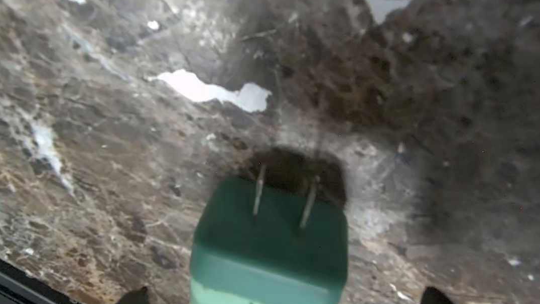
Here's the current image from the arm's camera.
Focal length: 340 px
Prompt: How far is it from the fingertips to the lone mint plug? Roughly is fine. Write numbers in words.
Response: Two centimetres.

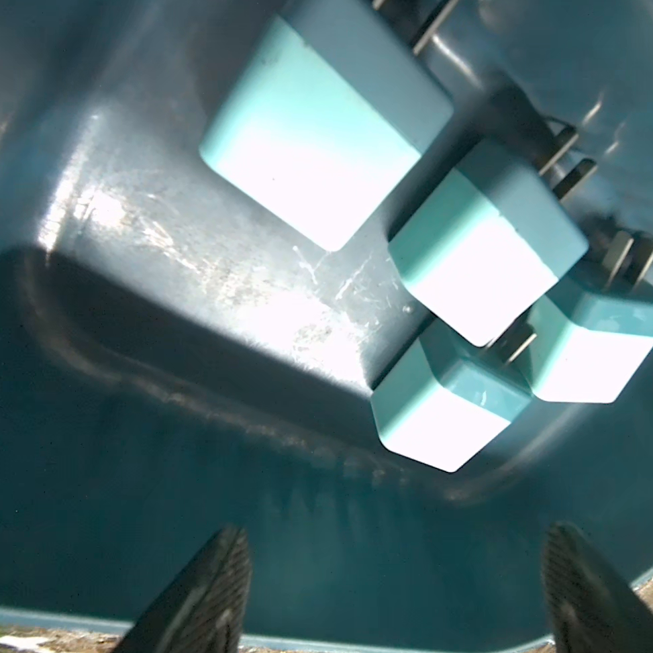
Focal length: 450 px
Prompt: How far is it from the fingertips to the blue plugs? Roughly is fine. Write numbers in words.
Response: Eight centimetres.

